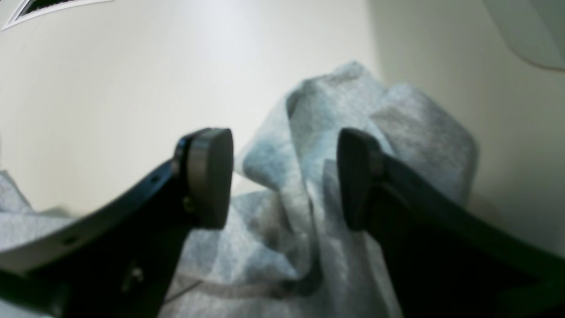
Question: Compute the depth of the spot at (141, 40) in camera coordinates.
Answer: 11.0 inches

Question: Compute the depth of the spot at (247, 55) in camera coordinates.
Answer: 9.8 inches

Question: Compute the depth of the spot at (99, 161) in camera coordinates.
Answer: 8.4 inches

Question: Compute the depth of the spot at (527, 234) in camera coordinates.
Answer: 6.0 inches

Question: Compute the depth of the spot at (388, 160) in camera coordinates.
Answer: 3.3 inches

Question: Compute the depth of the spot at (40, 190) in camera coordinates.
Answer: 8.1 inches

